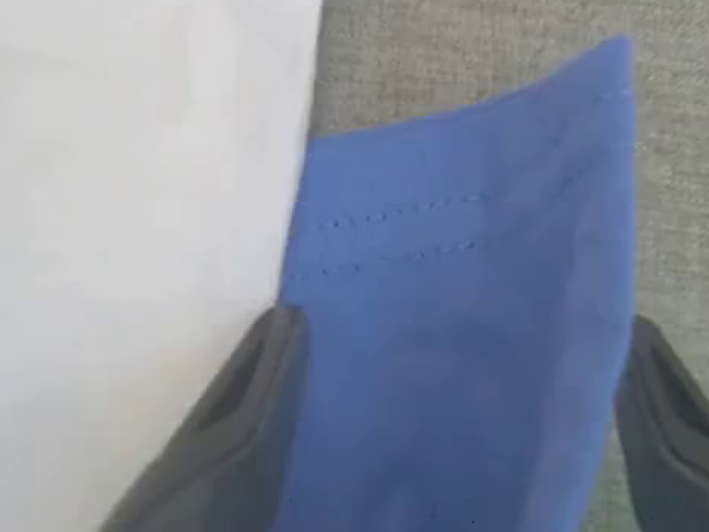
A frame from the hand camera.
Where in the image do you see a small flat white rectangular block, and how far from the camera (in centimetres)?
I don't see the small flat white rectangular block anywhere in the frame.
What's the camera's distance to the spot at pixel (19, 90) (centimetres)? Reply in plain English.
Seen from the camera, the spot at pixel (19, 90) lies at a depth of 11.9 centimeters.
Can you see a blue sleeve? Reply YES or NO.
YES
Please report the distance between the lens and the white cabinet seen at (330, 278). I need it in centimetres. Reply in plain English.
This photo doesn't show any white cabinet.
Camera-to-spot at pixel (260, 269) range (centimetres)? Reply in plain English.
The depth of the spot at pixel (260, 269) is 11.1 centimeters.
